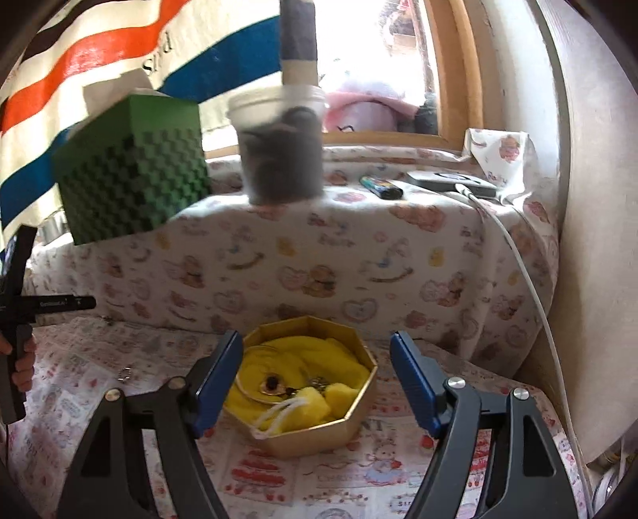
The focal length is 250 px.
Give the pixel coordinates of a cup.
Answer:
(279,139)

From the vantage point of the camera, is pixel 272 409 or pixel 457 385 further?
pixel 272 409

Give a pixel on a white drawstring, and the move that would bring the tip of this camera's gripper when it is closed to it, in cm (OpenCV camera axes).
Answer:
[279, 413], offset (-2.3, 4.7, -0.6)

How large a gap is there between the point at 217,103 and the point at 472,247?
321mm

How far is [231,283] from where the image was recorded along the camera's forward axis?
0.232m

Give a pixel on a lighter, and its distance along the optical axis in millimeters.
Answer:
(380,187), 205 millimeters

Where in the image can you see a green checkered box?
[132, 171]

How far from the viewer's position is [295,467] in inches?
5.15

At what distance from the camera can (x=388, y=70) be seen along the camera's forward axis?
284 millimetres

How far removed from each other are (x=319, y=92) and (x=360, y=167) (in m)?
0.113

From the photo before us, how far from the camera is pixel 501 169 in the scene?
0.681ft

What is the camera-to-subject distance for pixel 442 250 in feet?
0.637

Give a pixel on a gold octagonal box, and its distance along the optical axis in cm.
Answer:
(360,415), 14.8 cm

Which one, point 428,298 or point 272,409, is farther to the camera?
point 428,298

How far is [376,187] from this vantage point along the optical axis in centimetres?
21.0

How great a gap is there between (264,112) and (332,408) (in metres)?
0.227

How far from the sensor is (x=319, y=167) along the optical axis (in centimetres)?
21.3

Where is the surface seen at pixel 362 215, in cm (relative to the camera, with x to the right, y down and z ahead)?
(3.5, -4.2, 18.6)

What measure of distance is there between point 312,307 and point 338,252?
0.067m

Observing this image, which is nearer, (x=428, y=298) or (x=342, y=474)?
(x=342, y=474)

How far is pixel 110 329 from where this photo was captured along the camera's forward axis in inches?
10.28

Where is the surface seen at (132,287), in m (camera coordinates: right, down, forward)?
(-0.237, 0.023, 0.249)

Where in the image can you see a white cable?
(530, 287)
